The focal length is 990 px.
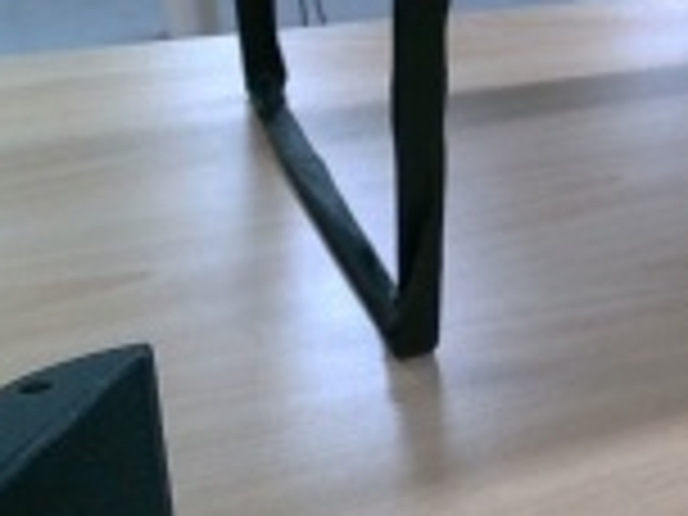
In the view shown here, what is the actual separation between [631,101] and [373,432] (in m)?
0.239

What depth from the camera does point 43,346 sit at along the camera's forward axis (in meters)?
0.317

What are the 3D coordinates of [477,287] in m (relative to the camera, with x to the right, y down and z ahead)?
(0.045, 0.010, 0.327)

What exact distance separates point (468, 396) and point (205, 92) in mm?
230

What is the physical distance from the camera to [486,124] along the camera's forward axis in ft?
1.402

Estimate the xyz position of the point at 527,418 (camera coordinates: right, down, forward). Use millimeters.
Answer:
(52, 45, 274)

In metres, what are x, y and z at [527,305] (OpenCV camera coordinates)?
(0.060, 0.015, 0.318)

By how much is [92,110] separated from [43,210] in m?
0.081

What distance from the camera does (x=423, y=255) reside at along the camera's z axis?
273 millimetres

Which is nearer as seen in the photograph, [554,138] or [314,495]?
[314,495]

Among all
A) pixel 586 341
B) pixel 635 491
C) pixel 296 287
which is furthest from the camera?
pixel 296 287

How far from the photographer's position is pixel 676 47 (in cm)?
49.2

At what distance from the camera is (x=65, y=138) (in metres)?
0.430

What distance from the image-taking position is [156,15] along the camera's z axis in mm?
2253

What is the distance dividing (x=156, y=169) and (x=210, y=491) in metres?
0.175

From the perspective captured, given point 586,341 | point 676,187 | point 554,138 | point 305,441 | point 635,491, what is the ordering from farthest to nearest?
point 554,138 > point 676,187 > point 586,341 > point 305,441 > point 635,491

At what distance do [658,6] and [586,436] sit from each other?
35.5 centimetres

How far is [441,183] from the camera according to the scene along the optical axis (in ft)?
0.872

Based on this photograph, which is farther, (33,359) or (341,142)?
(341,142)

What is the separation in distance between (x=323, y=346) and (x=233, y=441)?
4.5 cm

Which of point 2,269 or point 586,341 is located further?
point 2,269

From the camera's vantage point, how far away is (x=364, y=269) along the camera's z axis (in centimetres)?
33.0

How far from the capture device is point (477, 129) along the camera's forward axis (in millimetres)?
422
